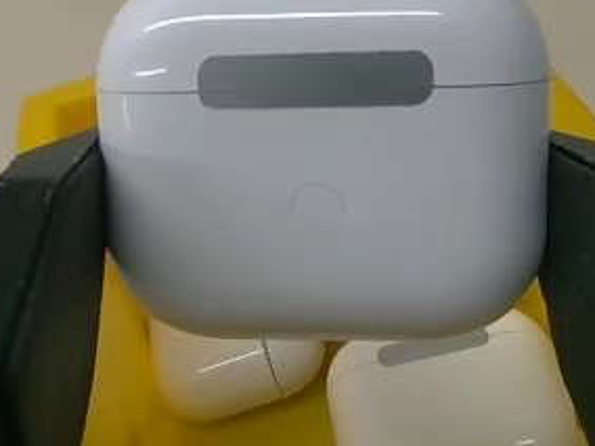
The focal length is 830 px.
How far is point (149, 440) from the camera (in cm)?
18.7
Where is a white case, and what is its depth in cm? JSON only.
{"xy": [327, 128], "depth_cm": 8.6}
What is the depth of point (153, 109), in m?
0.088
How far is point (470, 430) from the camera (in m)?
0.156
